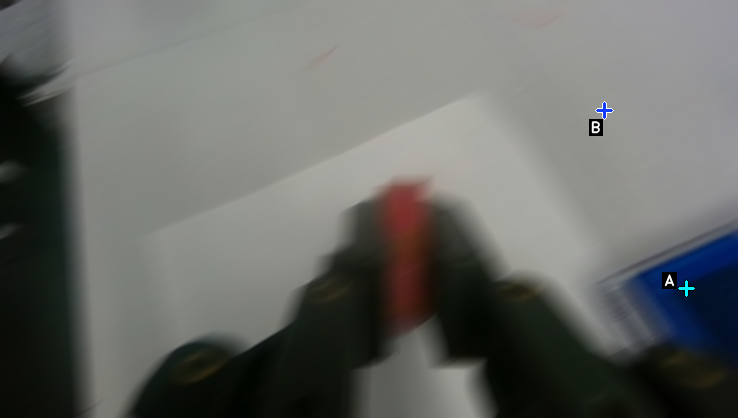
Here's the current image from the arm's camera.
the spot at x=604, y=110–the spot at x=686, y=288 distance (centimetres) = 8
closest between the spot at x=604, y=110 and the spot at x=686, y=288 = spot at x=686, y=288
